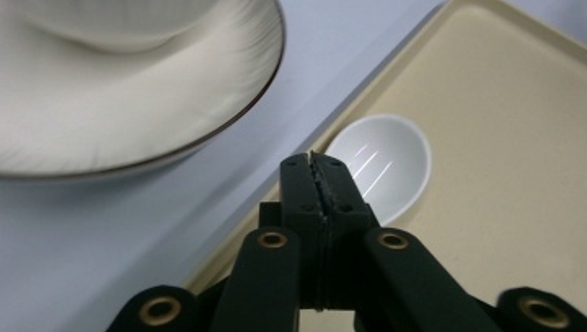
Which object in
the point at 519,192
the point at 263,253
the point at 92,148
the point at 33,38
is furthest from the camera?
the point at 519,192

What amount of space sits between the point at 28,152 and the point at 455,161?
0.201 m

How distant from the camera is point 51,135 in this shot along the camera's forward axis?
0.463 ft

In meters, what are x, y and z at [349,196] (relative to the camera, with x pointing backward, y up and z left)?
(-0.081, -0.007, -0.013)

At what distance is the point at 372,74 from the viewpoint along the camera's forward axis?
221 millimetres

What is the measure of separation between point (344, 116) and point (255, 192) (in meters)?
0.059

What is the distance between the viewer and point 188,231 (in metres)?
0.144

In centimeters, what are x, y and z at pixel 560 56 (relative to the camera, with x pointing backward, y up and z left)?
(-27.6, 8.4, -20.3)

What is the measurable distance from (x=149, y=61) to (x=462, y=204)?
174 millimetres

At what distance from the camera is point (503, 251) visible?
17.2 centimetres

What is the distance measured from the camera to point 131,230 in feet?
0.461

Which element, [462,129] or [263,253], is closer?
[263,253]

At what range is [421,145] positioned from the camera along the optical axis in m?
0.179

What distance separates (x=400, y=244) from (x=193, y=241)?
0.098 meters

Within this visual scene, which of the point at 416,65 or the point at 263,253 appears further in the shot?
the point at 416,65

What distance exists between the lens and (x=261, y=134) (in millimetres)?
180

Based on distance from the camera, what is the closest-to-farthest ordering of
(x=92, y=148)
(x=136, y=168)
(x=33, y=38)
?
1. (x=136, y=168)
2. (x=92, y=148)
3. (x=33, y=38)

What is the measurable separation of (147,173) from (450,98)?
0.182 meters

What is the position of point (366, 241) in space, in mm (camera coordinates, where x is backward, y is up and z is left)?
(-68, -14, -14)

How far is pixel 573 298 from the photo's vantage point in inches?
6.60

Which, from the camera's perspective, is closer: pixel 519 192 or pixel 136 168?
pixel 136 168

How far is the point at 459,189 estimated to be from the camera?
18.6cm

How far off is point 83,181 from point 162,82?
0.059m
